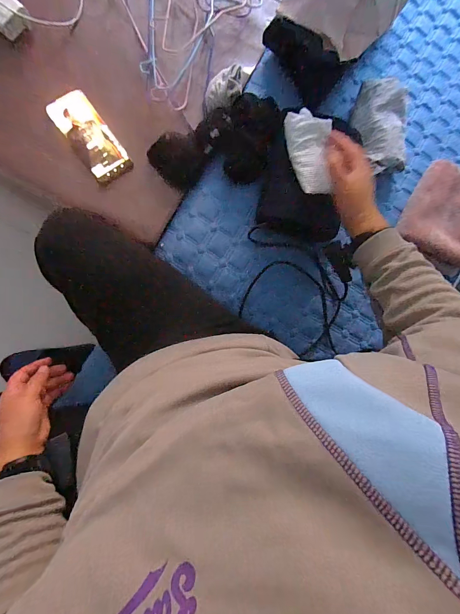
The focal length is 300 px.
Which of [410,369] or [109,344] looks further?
[109,344]

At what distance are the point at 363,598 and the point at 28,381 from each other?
51.4cm

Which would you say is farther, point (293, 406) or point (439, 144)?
point (439, 144)

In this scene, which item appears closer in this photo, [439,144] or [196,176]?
[196,176]

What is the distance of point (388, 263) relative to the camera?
420 mm

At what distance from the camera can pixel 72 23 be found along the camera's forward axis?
56.1 centimetres

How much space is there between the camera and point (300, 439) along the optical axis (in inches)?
7.04

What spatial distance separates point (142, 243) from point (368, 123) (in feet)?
1.644

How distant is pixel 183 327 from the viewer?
0.564 metres

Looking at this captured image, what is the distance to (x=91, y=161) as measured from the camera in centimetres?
54.9

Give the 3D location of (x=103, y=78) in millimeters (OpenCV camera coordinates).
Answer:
(-246, -442, 588)

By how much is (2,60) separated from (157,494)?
0.730 metres

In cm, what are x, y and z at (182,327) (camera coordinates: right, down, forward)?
(-8.9, 3.7, 56.5)

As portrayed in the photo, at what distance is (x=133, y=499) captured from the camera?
0.226 meters

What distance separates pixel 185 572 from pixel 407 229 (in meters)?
0.636

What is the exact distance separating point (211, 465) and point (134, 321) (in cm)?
39.8

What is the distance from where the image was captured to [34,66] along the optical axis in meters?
0.549

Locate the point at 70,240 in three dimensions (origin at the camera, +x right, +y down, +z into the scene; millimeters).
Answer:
(-271, -112, 514)

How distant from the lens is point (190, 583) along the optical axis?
167 mm

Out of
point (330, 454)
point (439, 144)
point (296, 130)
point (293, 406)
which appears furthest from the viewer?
point (439, 144)

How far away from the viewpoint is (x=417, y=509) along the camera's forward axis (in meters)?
0.141

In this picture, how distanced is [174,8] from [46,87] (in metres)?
0.306

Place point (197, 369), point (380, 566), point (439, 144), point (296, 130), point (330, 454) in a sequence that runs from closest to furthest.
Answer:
1. point (380, 566)
2. point (330, 454)
3. point (197, 369)
4. point (296, 130)
5. point (439, 144)
